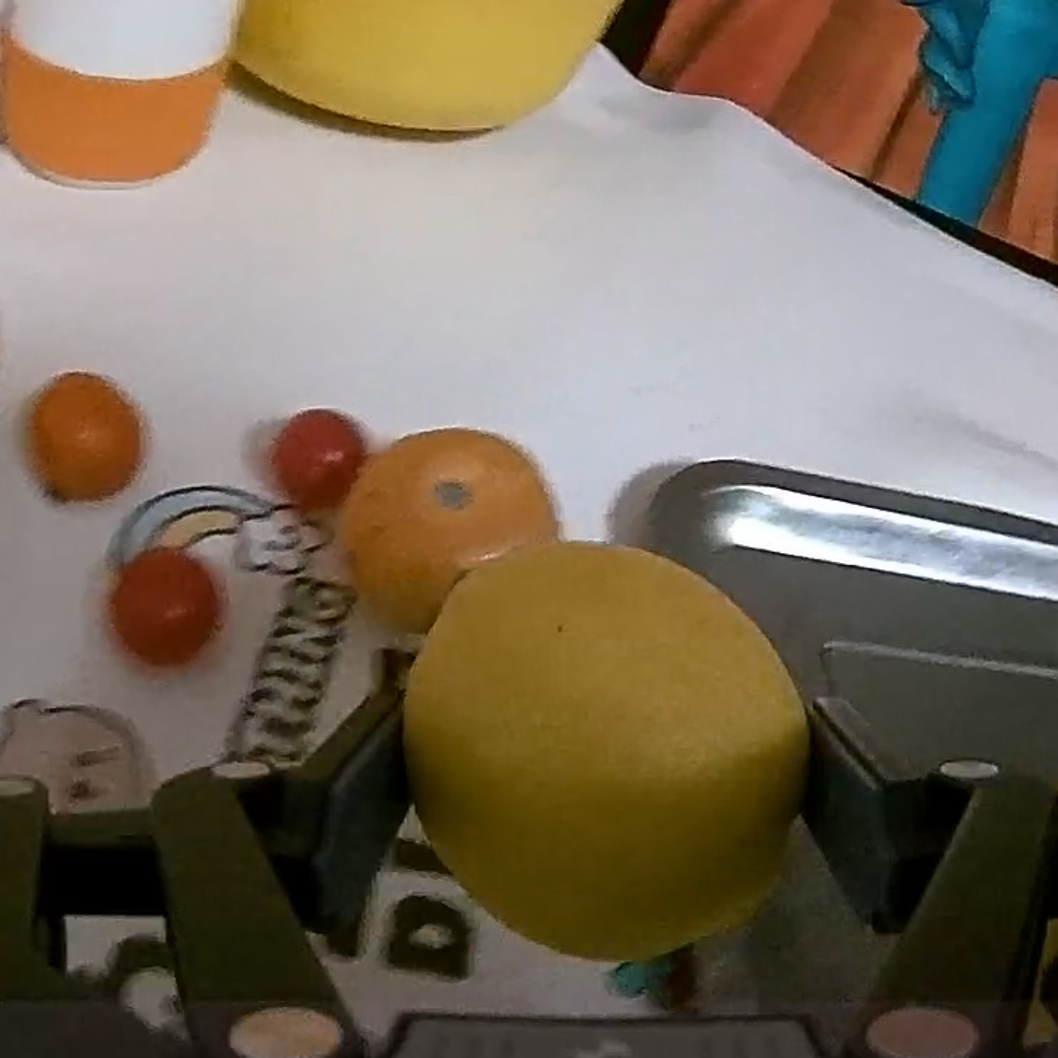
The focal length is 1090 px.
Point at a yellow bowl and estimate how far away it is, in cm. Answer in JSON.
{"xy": [430, 47], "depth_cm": 36.5}
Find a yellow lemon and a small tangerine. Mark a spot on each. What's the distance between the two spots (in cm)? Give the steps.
Yellow lemon: at (600, 748), depth ≈ 12.1 cm
Small tangerine: at (84, 436), depth ≈ 21.8 cm
Offset in the image plane ≈ 11.9 cm
Depth offset = 21.8 − 12.1 = 9.7 cm
Distance = √(offset in the image plane² + depth offset²) = √(11.9² + 9.7²) = 15.4 cm
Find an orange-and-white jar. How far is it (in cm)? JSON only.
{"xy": [126, 32], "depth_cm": 28.4}
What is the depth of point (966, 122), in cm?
79.2
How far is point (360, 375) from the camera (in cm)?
30.1
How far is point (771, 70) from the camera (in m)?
0.78
